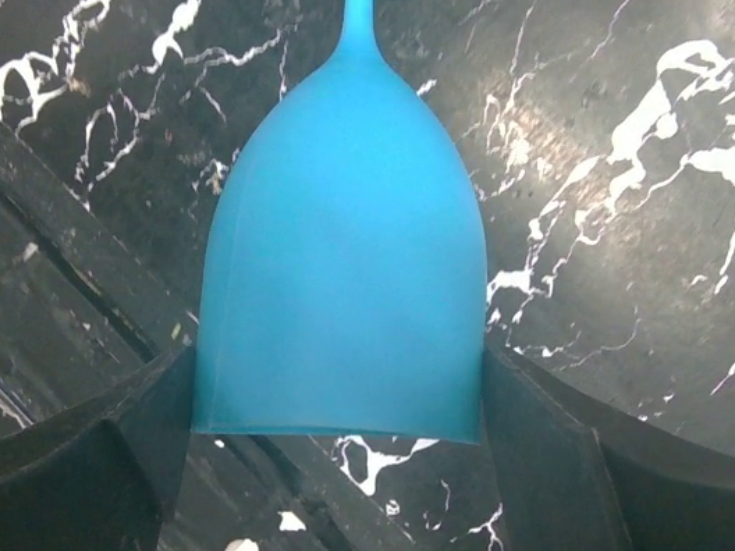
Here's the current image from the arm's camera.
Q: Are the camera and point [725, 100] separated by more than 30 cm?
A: No
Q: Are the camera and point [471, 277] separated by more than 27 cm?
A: No
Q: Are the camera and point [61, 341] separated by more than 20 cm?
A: Yes
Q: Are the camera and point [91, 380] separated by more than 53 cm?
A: No
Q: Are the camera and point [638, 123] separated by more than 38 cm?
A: No
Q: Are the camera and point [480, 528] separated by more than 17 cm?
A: Yes
